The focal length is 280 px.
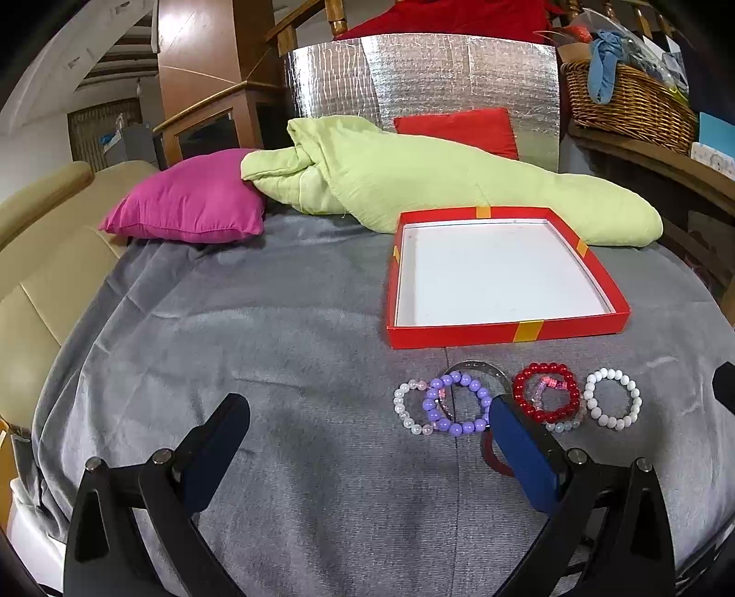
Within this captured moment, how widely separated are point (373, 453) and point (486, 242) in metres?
0.340

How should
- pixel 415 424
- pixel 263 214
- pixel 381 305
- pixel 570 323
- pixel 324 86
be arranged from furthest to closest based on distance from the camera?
pixel 324 86 → pixel 263 214 → pixel 381 305 → pixel 570 323 → pixel 415 424

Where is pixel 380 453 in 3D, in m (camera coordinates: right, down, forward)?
(0.009, 0.098, 0.182)

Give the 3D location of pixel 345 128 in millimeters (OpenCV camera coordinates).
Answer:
(-45, -378, 482)

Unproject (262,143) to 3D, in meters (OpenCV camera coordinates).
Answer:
(-0.352, -0.579, 0.777)

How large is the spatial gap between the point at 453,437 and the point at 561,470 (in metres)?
0.138

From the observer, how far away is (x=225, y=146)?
0.760 meters

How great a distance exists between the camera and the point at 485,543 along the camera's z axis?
12.0 cm

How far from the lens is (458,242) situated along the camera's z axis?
15.69 inches

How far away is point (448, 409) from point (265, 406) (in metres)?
0.151

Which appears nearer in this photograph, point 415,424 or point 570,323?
point 415,424

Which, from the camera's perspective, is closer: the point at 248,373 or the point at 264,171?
the point at 248,373

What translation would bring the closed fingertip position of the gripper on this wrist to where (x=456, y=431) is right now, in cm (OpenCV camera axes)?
(6.1, 4.4, 4.3)

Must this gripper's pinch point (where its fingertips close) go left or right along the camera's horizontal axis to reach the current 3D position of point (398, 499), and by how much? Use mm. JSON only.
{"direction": "right", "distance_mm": 20}

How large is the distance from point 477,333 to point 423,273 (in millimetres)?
134

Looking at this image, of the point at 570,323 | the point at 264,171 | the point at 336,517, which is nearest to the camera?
the point at 336,517

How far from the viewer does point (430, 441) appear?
0.185 metres

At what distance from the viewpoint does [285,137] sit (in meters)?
0.879

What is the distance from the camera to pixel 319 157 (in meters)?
0.432

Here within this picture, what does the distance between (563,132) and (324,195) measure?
983 mm

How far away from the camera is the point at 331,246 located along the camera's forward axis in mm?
472

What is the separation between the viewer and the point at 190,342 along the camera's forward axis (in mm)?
311

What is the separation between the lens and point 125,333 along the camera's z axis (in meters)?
0.353

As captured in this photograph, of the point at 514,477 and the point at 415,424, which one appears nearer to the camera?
the point at 514,477

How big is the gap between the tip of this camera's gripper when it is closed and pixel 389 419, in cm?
8.7

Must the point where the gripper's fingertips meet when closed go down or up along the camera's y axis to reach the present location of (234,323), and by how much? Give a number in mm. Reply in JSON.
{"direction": "up", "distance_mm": 24}

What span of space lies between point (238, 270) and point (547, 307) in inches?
18.73
